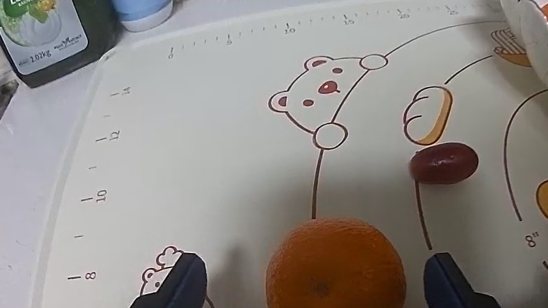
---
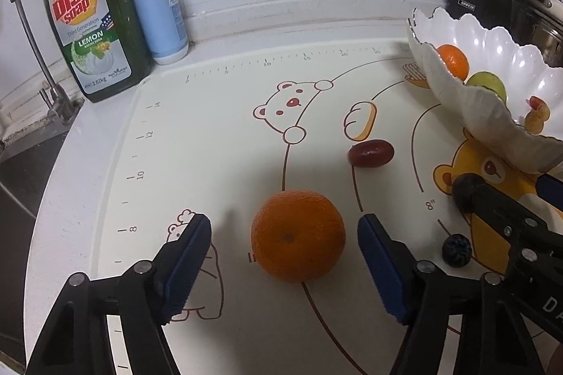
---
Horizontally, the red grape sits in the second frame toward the right.
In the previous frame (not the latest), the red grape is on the right.
